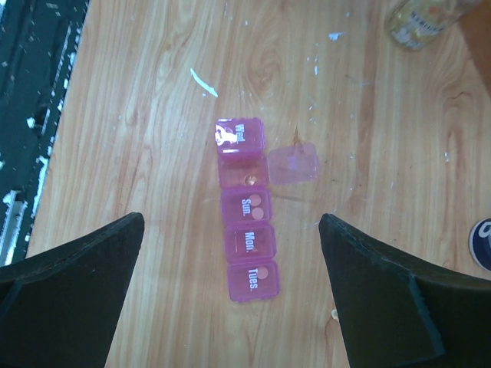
Measured sideways from the fingers, the position of the lid seen at (253, 281) is 14 mm to the right.
Ignoring sideways offset, the lid seen at (253, 281) is ahead of the fingertips along the gripper's pointing direction by 7 mm.
